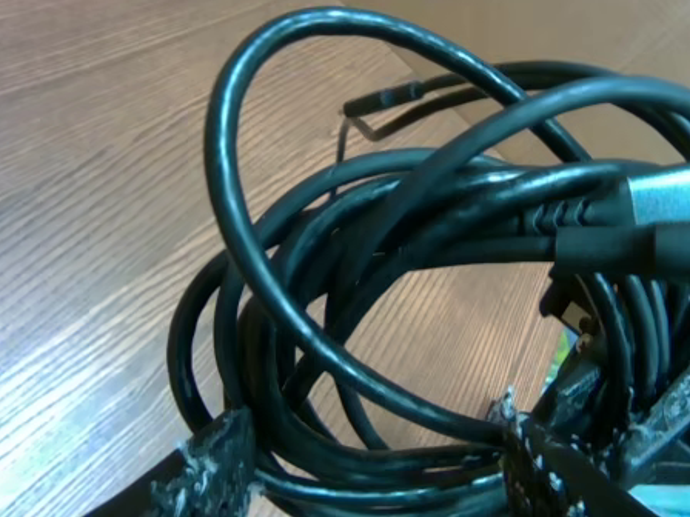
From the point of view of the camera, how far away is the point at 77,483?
37.4 cm

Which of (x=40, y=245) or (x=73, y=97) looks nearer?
(x=40, y=245)

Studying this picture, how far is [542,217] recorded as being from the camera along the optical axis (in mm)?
96

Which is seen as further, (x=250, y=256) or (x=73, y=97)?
(x=73, y=97)

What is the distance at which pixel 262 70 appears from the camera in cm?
65.9

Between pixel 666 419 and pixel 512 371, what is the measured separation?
1.769ft

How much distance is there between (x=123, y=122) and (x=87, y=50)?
97mm

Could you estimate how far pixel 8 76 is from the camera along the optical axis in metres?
0.498

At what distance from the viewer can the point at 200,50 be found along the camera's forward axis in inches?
24.69

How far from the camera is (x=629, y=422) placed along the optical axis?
10.1 centimetres

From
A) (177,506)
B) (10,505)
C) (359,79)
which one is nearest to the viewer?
(177,506)

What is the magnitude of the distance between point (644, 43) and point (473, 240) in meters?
0.690

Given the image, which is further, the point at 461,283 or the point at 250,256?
the point at 461,283

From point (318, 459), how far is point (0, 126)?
1.640ft

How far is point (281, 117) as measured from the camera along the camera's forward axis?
2.077 feet

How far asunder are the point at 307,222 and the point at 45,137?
1.567ft

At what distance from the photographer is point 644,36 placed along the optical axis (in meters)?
0.612

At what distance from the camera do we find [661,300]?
4.16 inches

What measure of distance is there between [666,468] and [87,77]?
59.2 cm

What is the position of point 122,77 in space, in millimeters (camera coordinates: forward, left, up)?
(556, 238, 195)

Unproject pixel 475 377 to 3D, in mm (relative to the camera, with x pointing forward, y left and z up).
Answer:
(577, -153, -140)

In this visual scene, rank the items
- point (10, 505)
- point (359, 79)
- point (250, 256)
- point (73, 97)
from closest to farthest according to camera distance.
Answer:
point (250, 256)
point (10, 505)
point (73, 97)
point (359, 79)

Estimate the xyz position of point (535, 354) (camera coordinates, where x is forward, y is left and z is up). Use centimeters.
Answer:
(64.0, -25.1, -12.7)
